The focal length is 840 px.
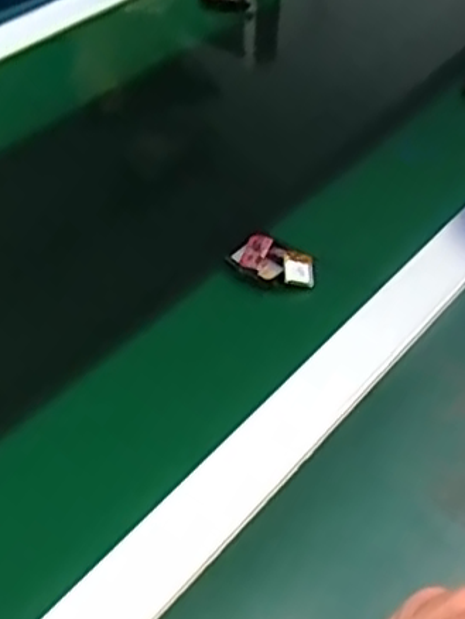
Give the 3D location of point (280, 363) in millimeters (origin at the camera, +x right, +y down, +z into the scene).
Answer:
(33, 38, 572)

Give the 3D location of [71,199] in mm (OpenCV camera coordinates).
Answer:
(-255, -170, 1372)

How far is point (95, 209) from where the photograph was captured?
55.10 inches

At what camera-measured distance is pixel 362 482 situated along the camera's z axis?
43.6 cm

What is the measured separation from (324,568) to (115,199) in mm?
1077

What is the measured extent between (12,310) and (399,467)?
1.070 meters

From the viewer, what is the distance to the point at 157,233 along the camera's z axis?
1.456 meters

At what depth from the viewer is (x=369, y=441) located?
448 mm

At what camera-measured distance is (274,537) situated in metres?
0.410

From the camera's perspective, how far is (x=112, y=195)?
1408mm

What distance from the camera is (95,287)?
143.8cm

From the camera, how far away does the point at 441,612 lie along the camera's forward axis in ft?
0.890

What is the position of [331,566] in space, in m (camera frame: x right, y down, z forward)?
(0.050, 0.129, 0.409)

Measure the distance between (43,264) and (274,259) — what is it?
35.32 inches

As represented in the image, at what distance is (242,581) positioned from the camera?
1.285 ft

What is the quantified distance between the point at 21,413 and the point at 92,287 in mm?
257
